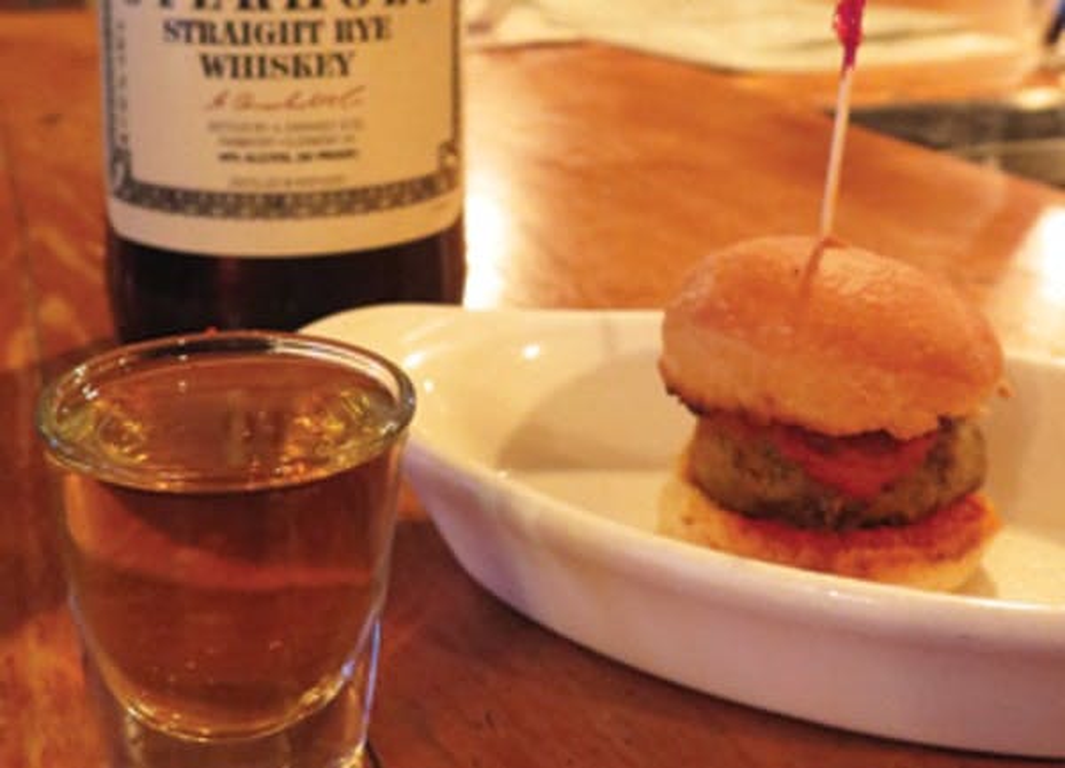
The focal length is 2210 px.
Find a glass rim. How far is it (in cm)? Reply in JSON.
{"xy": [205, 348], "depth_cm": 35.1}
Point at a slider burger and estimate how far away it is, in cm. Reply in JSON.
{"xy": [829, 412], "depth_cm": 36.6}
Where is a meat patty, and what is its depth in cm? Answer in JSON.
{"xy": [822, 502], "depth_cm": 37.7}
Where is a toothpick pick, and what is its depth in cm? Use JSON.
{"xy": [836, 155], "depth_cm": 38.1}
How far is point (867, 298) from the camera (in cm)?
36.6
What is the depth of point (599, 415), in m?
0.441
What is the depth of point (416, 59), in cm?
45.2
